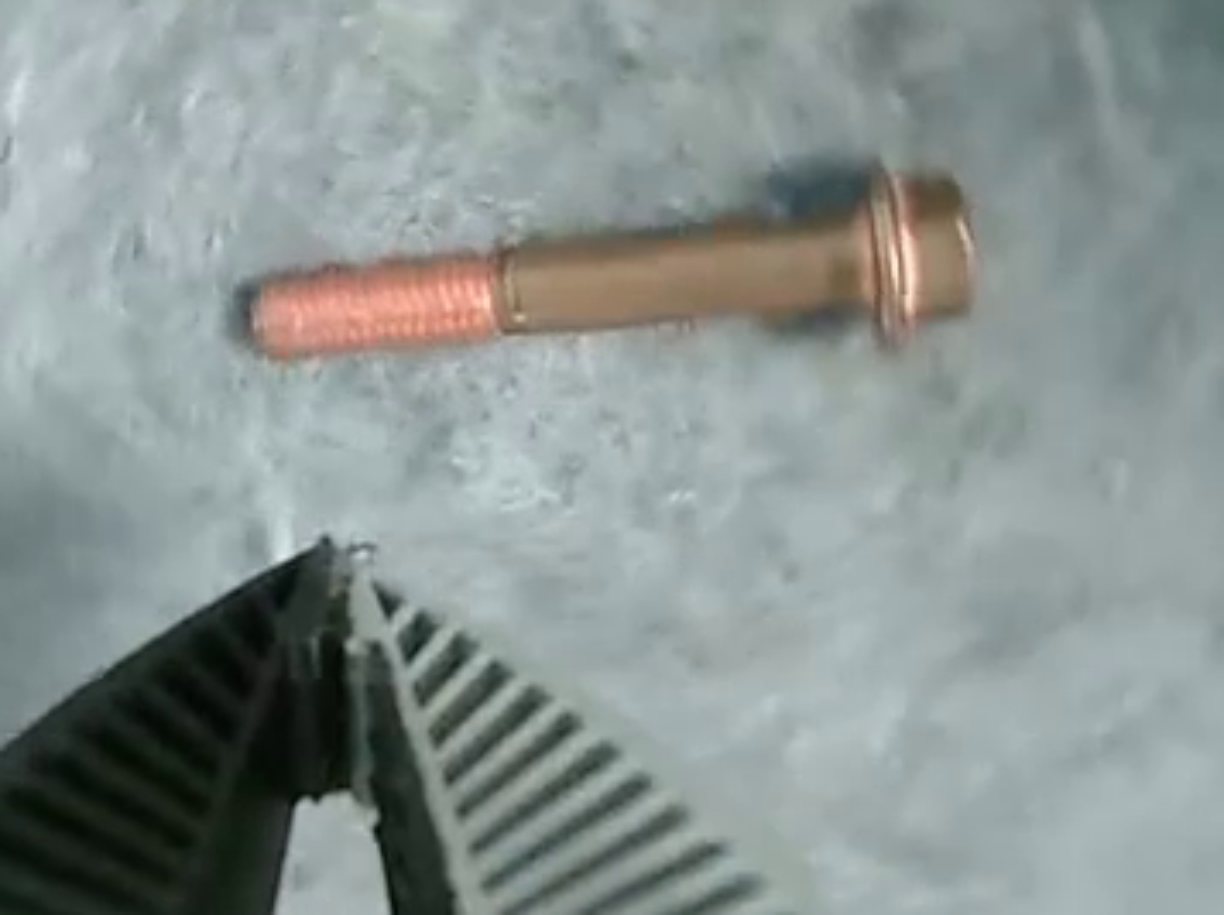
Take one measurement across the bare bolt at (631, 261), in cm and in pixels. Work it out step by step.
Physical span ≈ 7.6 cm
Opposite edges: (264, 276), (976, 248)
Apparent span = √((976 - 264)² + (276 - 248)²) = 713 px
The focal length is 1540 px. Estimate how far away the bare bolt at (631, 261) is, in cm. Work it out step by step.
Depth = focal length · physical span / apparent span = 1540 · 7.6 / 713 = 16.4 cm
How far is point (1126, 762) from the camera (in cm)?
17.3
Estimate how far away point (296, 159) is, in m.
0.171
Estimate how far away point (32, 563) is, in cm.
19.2
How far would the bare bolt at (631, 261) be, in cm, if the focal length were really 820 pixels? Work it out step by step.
Depth = focal length · physical span / apparent span = 820 · 7.6 / 713 = 8.7 cm
